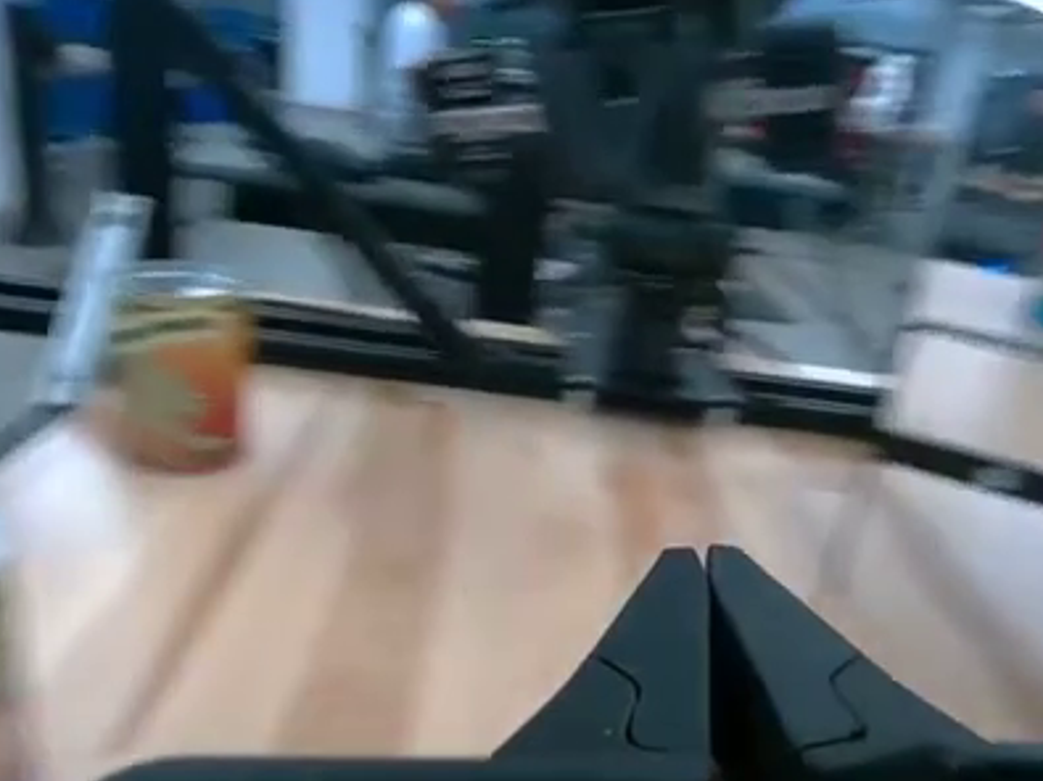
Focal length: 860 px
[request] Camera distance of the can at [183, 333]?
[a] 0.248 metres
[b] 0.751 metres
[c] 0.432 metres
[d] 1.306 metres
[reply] c
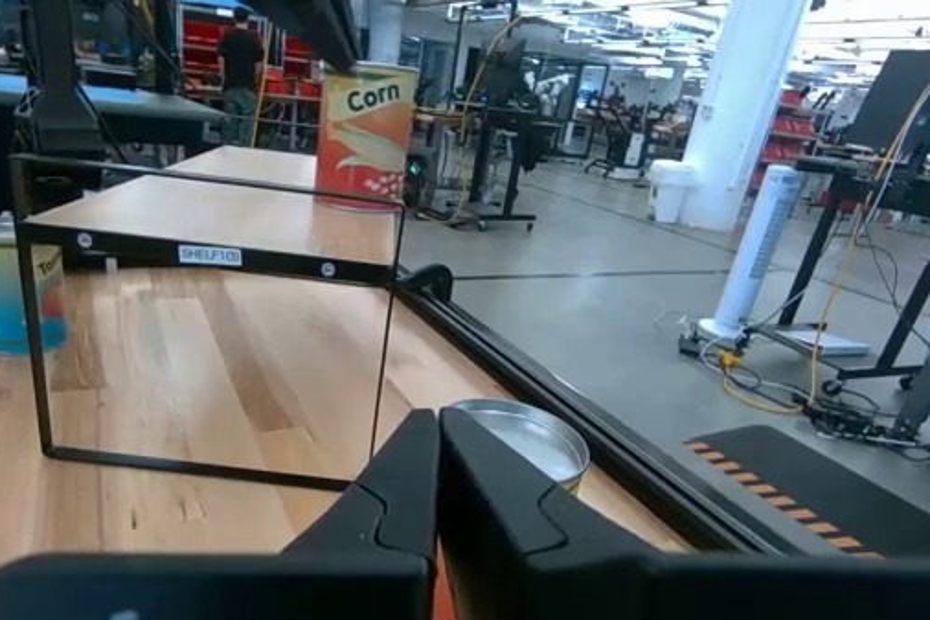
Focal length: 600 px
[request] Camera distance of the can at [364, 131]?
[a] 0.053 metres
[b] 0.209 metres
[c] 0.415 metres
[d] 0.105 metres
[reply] c
